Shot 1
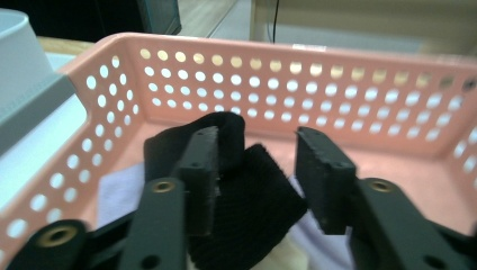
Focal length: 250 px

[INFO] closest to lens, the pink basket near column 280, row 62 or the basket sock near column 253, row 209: the basket sock
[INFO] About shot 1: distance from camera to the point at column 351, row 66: 17.7 cm
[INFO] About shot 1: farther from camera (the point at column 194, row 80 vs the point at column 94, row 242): the point at column 194, row 80
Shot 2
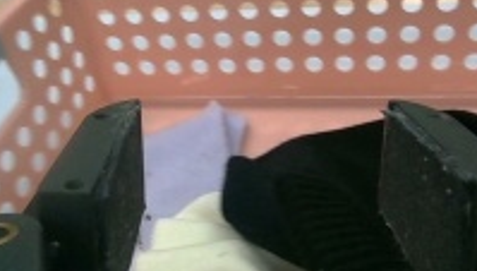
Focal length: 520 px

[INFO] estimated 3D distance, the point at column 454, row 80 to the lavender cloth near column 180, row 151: 13.6 cm
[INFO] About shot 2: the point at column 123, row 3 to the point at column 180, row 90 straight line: 5.6 cm
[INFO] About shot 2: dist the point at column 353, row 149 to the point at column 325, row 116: 5.7 cm
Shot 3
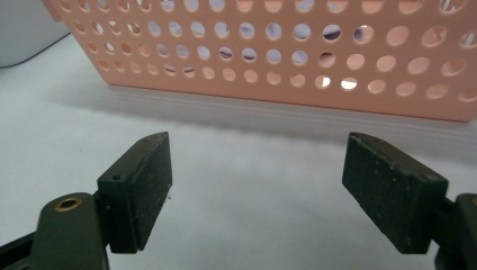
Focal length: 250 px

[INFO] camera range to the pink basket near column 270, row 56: 14.4 cm
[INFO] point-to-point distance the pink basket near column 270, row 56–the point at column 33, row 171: 16.5 cm
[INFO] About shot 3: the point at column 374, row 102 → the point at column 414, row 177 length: 9.4 cm
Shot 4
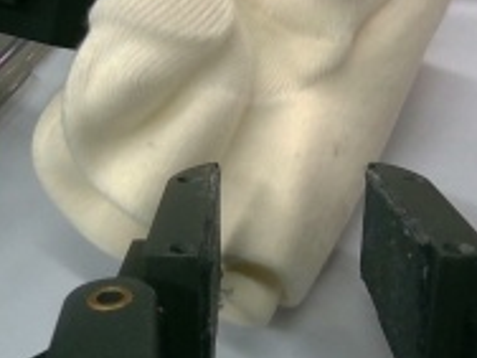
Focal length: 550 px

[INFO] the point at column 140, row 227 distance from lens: 10.5 cm
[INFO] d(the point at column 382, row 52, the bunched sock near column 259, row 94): 2.6 cm
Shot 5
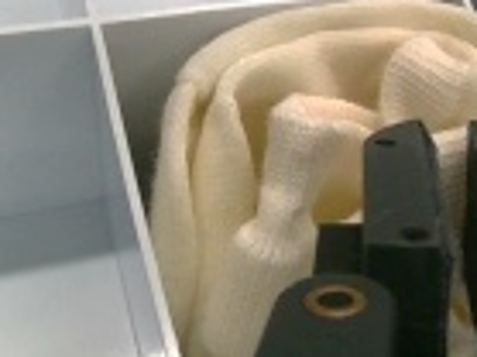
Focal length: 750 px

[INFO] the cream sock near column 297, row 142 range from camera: 9.8 cm
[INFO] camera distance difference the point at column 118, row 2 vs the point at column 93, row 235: 3.2 cm
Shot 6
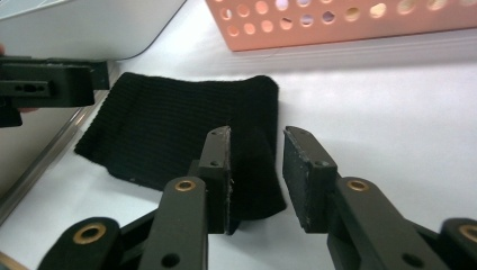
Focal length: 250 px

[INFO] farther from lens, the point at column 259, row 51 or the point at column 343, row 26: the point at column 259, row 51
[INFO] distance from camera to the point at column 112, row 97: 19.4 cm
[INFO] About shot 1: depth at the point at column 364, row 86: 18.4 cm
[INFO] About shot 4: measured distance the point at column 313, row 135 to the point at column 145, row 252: 5.5 cm
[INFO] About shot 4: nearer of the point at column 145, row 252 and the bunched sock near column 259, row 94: the point at column 145, row 252
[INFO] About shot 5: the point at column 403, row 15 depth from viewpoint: 10.5 cm
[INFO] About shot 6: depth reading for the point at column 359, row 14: 16.0 cm
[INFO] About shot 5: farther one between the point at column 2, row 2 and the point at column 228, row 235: the point at column 2, row 2
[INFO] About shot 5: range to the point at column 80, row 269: 15.2 cm
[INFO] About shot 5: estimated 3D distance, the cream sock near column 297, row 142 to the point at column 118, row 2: 10.3 cm
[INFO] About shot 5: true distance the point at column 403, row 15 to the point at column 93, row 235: 8.0 cm
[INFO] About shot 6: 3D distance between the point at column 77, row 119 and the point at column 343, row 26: 25.4 cm
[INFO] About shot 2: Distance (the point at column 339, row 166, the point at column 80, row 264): 14.6 cm
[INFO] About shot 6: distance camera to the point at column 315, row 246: 10.9 cm
